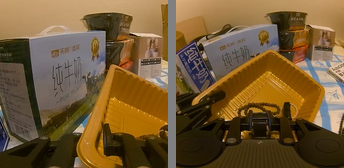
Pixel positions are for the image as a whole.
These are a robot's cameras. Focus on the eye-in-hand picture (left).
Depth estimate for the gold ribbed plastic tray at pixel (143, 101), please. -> 32.3 cm
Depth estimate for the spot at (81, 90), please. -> 32.5 cm
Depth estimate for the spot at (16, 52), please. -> 19.7 cm
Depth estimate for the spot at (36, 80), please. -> 20.4 cm
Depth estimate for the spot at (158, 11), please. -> 112.3 cm
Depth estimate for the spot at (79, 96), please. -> 32.2 cm
